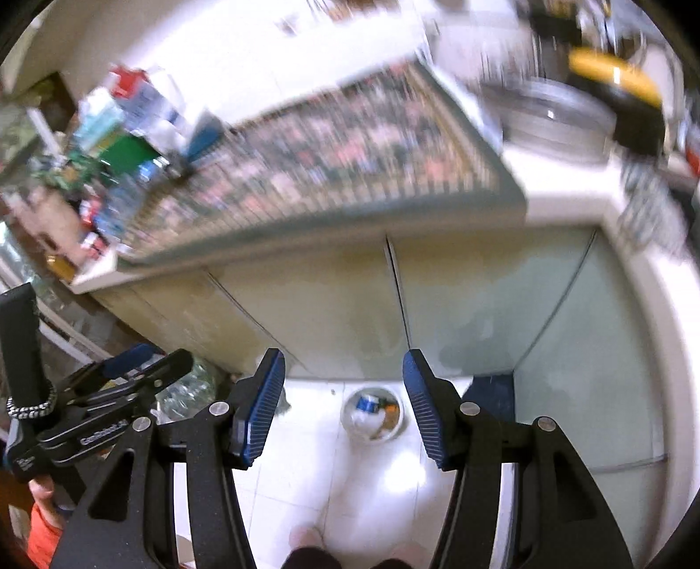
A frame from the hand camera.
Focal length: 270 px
The spot at pixel (220, 210) lies at roughly 37.8 cm from the camera.
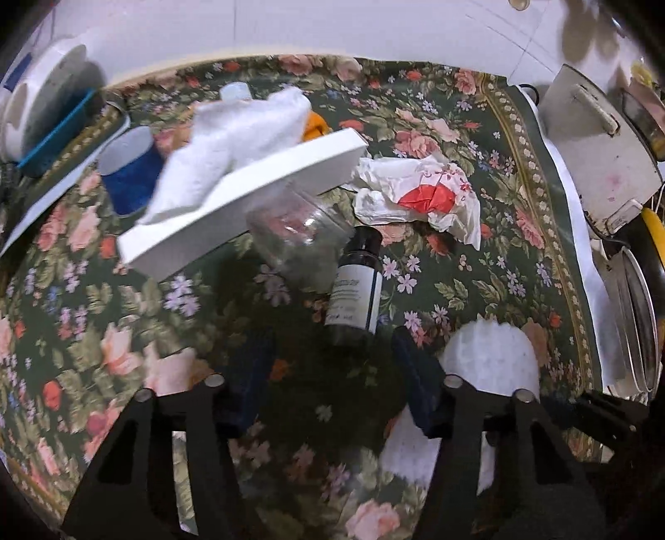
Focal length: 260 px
The spot at pixel (188, 166) lies at roughly 9.3 cm from the camera.
